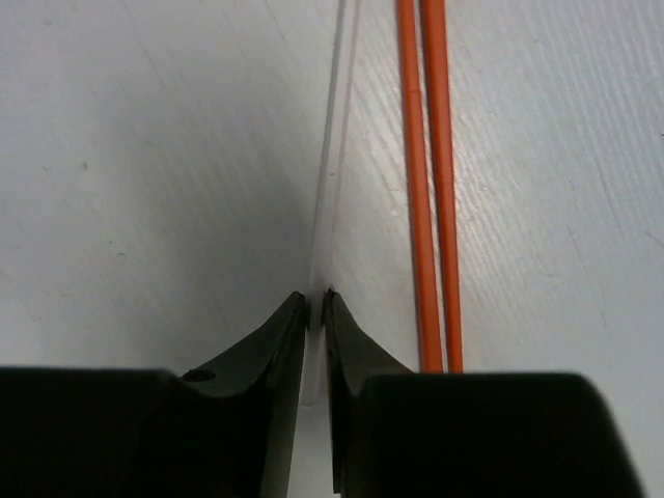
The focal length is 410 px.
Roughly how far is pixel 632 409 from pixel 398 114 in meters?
0.144

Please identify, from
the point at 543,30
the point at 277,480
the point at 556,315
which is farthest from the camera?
the point at 556,315

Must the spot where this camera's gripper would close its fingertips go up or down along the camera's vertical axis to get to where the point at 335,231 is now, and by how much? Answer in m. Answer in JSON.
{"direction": "up", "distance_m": 0.025}

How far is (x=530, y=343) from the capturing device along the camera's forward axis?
0.152m

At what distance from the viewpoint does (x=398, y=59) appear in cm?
13.2

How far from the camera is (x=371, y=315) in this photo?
150 mm

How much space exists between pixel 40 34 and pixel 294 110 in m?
0.087

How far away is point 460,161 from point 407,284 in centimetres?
4.7

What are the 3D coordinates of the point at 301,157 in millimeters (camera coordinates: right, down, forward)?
(-11, -33, 139)

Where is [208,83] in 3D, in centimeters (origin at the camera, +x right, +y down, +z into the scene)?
(-4.1, -5.7, 13.4)

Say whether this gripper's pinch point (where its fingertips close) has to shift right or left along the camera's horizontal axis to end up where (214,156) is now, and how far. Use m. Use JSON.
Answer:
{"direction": "left", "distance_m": 0.034}

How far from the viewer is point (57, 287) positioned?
0.150 metres

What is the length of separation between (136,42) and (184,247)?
0.229 ft

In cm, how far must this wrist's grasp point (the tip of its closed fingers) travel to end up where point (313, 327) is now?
1.1

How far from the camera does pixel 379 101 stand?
0.135 m

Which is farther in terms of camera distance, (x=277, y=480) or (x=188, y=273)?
(x=188, y=273)

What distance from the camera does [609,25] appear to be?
0.422 feet

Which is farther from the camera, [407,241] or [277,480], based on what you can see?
[407,241]

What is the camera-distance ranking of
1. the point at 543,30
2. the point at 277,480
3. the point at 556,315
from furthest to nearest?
1. the point at 556,315
2. the point at 543,30
3. the point at 277,480

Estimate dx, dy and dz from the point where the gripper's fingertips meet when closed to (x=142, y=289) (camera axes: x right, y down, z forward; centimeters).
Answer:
(-6.4, -0.4, 0.1)

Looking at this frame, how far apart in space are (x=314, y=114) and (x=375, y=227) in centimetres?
4.4

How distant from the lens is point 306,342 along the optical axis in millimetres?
154

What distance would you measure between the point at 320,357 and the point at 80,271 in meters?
0.095

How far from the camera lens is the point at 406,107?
0.134 m

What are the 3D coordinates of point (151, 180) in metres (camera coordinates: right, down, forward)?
(-0.063, -0.026, 0.141)

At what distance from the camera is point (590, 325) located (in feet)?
0.491
